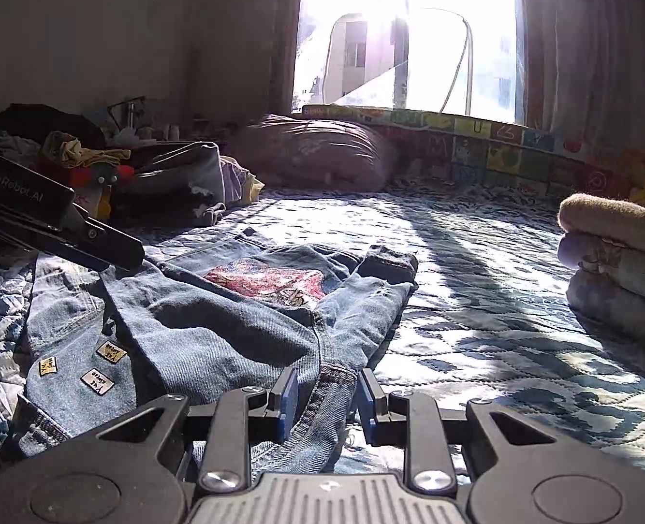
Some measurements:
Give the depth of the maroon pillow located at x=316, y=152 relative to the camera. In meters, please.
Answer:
1.37
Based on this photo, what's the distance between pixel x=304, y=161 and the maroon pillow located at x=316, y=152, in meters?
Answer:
0.06
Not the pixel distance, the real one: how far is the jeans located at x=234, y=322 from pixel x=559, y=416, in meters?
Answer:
0.24
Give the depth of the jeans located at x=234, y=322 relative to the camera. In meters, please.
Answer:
0.25
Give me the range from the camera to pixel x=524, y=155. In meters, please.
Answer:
1.52
